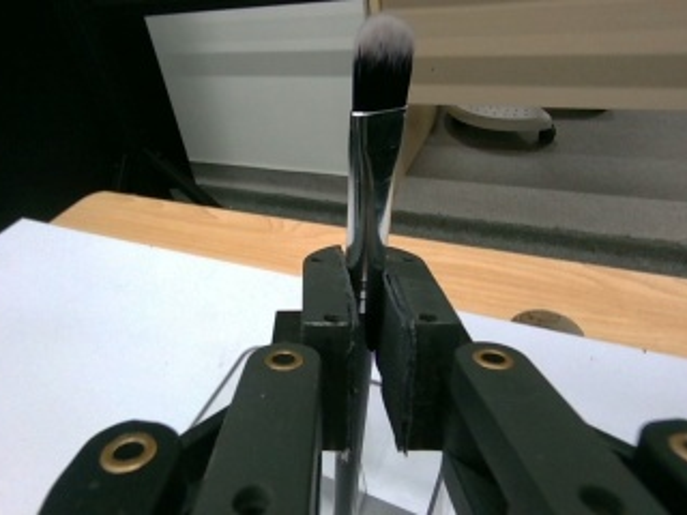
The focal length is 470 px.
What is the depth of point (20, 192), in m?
1.28
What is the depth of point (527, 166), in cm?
160.0
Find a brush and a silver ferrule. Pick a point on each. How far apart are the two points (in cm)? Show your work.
Brush: pixel (385, 41), depth ~ 7.5 cm
Silver ferrule: pixel (374, 142), depth ~ 8.3 cm
Gap in the image plane ~ 1.5 cm
Depth gap = 8.3 - 7.5 = 0.8 cm
Total distance = sqrt(gap in the image plane**2 + depth gap**2) = sqrt(1.5**2 + 0.8**2) = 1.7 cm
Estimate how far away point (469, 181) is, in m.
1.59
